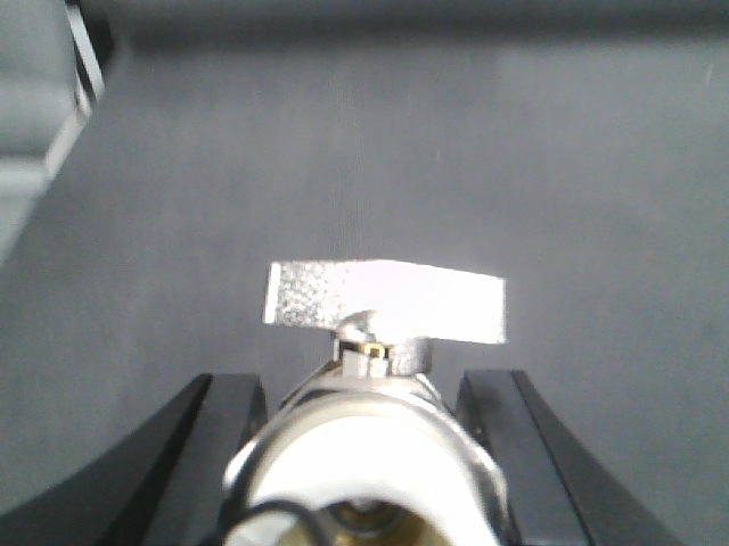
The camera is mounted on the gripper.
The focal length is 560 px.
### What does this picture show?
A shiny silver valve with a flat handle sits between two dark gripper fingers, in front of a plain dark grey surface.

### Quick one: depth of the point seen at (455, 135)?
It's roughly 64 centimeters from the lens.

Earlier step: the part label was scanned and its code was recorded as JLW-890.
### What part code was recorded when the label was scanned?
The recorded part code was JLW-890.

### Which is farther out, the silver valve seen at (383, 300) or pixel (160, 437)?
Farther: the silver valve seen at (383, 300)

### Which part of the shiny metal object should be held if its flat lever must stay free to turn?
Its rounded body

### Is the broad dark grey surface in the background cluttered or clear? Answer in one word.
Clear

